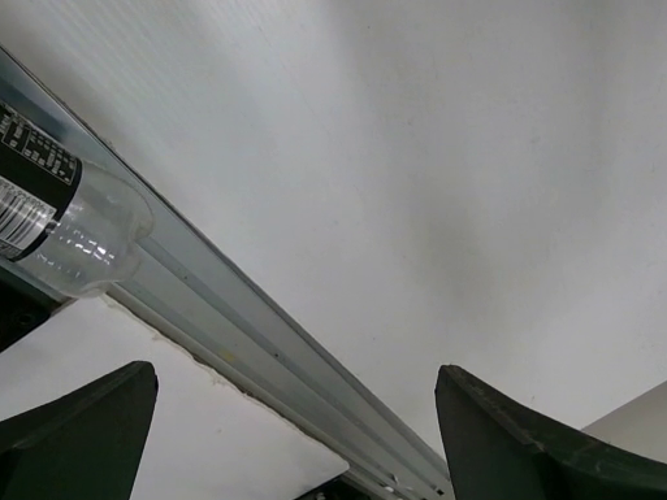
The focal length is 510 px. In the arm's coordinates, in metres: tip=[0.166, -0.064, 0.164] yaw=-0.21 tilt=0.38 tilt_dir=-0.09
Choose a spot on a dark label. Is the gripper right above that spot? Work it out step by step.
Dark label: pixel (11, 188)
Going straight down, the gripper lands at: (183, 129)
Offset right in the picture ≈ -0.075 m
Offset up in the picture ≈ 0.008 m (measured in the arm's xy plane; from this camera angle, the point appears below the landing spot)
Picture right, in the arm's axes = (cos(yaw), sin(yaw)) = (cos(-0.21), sin(-0.21)) = (0.978, -0.208)
Picture up, in the arm's axes = (-sin(yaw), cos(yaw)) = (0.208, 0.978)
Move = offset right × picture right + offset up × picture up = -0.075 × (0.978, -0.208) + 0.008 × (0.208, 0.978) = (-0.072, 0.023) m
Goal = tip + move = (0.166, -0.064) + (-0.072, 0.023) = (0.094, -0.041) m
Length of the move = √((-0.072)² + 0.023²) = 0.076 m
Lined up (within 0.02 m)? 0.076 ≥ 0.02, so no
